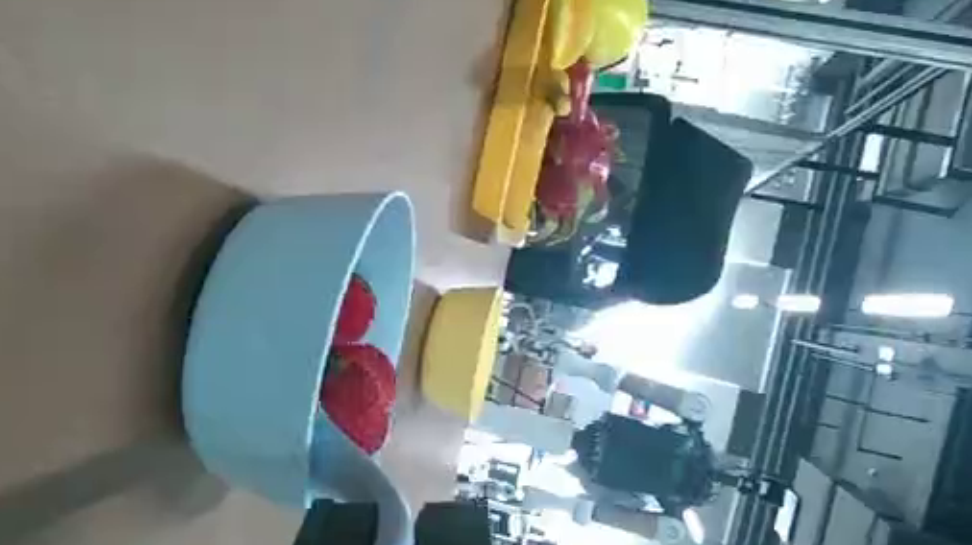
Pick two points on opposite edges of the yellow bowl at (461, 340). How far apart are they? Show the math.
Real size ≈ 10.0 cm
Edge pixels: (451, 411), (467, 287)
Size in the image = √((467 − 451)² + (411 − 287)²) = 125 px
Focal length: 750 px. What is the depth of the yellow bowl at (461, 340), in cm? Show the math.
Depth = focal length × real size ÷ size in the image = 750 × 10.0 ÷ 125 = 60.0 cm
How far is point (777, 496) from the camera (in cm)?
242.4
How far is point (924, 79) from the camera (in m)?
5.942
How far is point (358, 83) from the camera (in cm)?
32.7
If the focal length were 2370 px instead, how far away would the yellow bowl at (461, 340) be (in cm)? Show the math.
Depth = focal length × real size ÷ size in the image = 2370 × 10.0 ÷ 125 = 189.6 cm
